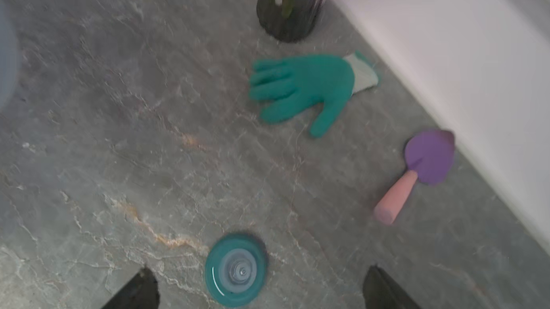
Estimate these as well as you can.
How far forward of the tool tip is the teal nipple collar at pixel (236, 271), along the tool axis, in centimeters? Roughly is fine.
approximately 13 cm
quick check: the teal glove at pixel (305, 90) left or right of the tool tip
right
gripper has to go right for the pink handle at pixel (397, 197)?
yes
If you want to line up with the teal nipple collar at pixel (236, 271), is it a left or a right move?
left
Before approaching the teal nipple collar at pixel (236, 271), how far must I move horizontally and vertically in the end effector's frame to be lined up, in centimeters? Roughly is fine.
left by 3 cm, down by 16 cm
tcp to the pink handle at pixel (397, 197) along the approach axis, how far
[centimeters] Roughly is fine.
approximately 22 cm
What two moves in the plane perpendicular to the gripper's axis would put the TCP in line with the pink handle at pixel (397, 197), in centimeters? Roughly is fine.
right by 18 cm, down by 14 cm
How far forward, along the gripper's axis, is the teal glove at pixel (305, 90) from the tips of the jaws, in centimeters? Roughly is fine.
approximately 32 cm
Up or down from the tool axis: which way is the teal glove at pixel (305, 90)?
down
